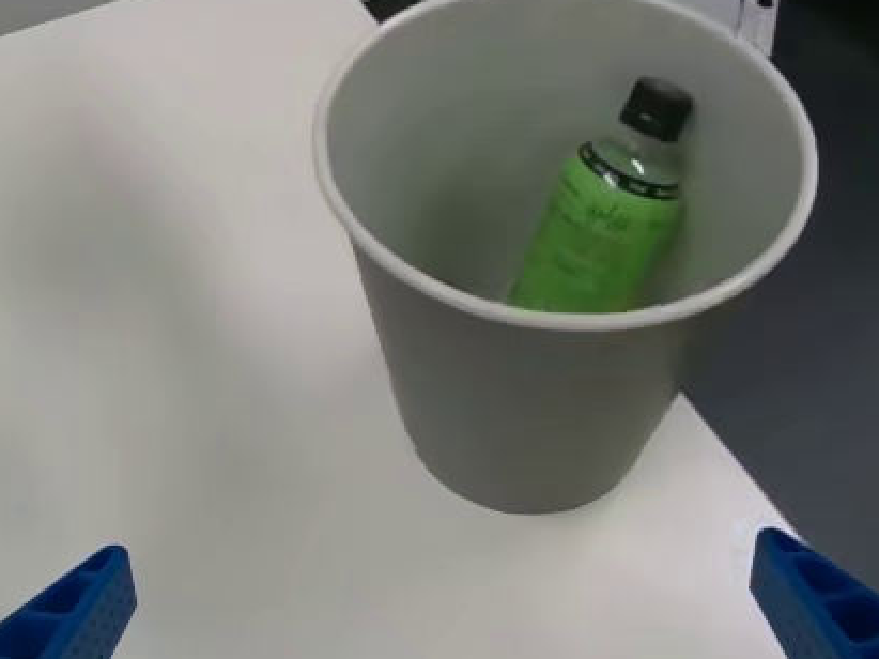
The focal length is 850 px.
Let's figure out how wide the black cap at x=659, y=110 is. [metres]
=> 0.028m
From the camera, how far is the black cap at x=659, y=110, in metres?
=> 0.409m
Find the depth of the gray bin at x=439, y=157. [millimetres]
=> 461mm
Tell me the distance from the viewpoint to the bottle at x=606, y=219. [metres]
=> 0.412m
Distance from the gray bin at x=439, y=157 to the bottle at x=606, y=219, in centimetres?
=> 10.3cm
